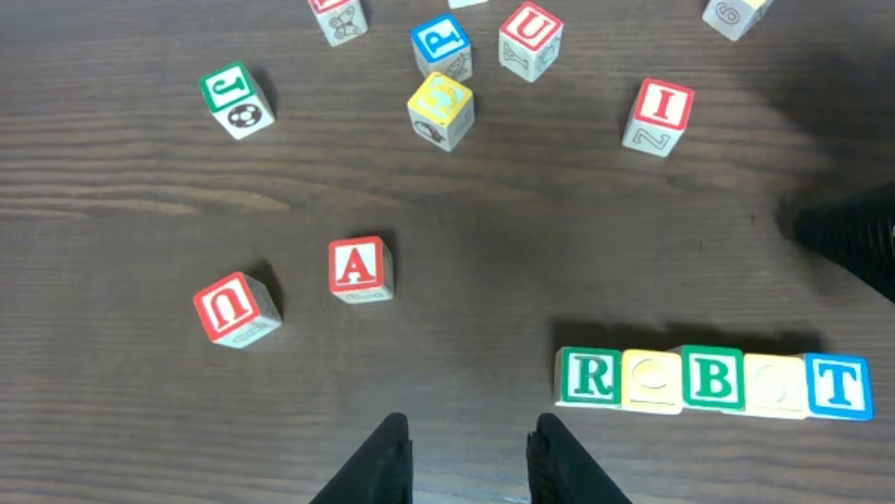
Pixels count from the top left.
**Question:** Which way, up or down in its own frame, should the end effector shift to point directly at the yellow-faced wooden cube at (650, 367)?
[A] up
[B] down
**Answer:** B

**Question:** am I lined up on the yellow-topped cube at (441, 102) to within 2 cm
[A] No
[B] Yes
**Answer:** A

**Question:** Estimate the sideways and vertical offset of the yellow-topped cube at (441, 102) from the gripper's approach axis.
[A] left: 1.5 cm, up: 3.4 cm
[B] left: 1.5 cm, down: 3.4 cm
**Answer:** A

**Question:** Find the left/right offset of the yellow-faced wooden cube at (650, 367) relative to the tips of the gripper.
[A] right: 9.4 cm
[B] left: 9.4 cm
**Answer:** A

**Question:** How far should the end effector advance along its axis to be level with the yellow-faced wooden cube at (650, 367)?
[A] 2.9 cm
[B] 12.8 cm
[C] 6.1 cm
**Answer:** B

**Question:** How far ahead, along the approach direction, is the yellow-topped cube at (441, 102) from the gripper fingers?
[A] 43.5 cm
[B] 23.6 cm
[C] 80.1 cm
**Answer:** B

